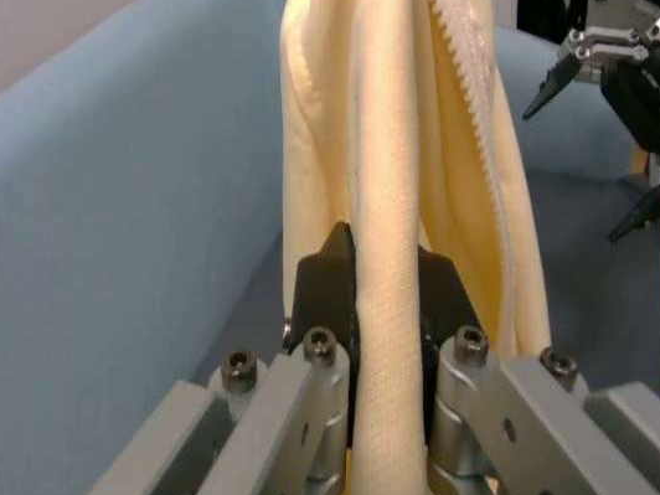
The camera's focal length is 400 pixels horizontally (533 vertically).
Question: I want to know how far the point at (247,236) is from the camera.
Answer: 77.4cm

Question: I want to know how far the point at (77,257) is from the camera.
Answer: 50.1cm

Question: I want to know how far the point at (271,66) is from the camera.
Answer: 79.0cm

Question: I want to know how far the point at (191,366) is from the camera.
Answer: 67.0cm

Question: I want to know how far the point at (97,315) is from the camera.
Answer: 52.6cm

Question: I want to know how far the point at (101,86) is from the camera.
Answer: 52.5cm

